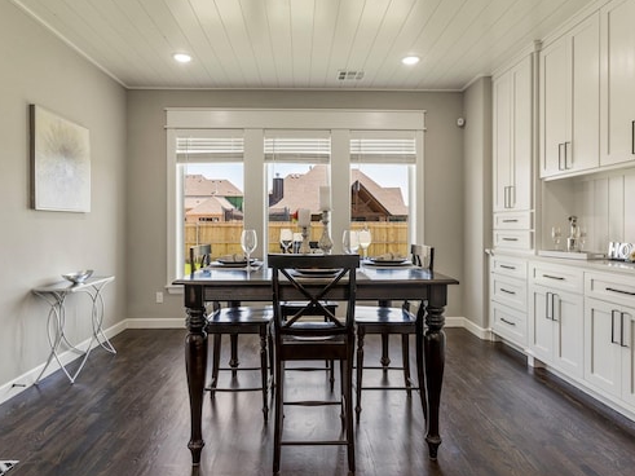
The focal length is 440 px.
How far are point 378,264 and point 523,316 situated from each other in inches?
66.4

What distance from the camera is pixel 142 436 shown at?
7.90 ft

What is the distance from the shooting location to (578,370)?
2998mm

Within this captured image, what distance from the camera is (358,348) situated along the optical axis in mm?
2597

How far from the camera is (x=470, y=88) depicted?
15.7 ft

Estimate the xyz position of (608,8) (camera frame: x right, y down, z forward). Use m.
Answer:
(1.90, -1.50, 2.84)

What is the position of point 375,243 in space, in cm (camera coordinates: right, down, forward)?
(68, 7, 513)

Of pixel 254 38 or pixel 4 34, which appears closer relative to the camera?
pixel 4 34

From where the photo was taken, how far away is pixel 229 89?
4871 millimetres

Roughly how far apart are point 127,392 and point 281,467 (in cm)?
147

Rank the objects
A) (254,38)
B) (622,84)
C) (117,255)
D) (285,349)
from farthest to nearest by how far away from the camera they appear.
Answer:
(117,255), (254,38), (622,84), (285,349)

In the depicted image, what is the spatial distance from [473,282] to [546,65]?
7.35 ft

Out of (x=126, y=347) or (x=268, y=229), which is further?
(x=268, y=229)

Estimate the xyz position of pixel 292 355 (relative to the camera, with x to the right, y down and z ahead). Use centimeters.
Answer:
(-12, 55, 206)

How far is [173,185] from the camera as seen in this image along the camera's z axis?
192 inches

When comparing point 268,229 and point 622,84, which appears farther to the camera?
point 268,229

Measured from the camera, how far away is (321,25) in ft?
10.8

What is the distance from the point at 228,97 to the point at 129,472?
3.90 metres

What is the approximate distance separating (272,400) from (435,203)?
309 centimetres

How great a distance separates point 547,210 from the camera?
3.68 m

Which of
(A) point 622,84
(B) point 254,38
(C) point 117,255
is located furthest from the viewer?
(C) point 117,255

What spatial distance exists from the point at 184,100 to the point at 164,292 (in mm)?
2170

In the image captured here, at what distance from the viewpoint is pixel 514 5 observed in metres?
3.03
